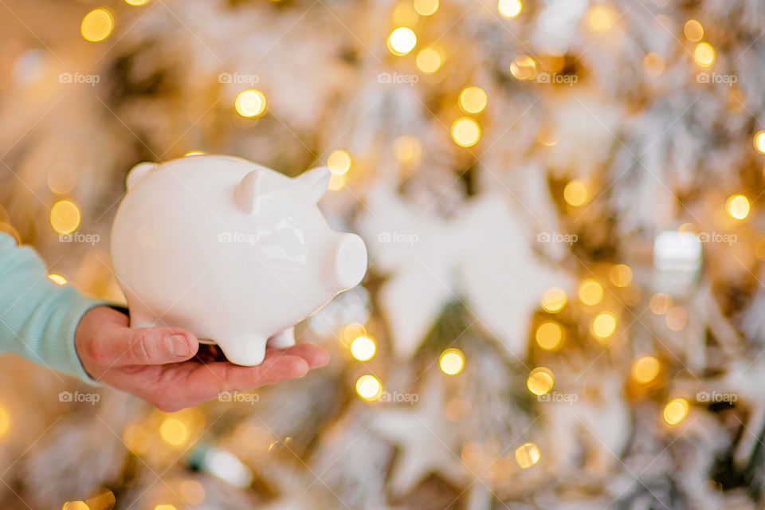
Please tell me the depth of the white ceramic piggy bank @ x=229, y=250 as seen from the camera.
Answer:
49.9 centimeters
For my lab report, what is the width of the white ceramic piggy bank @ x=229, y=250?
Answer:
11.6 centimeters
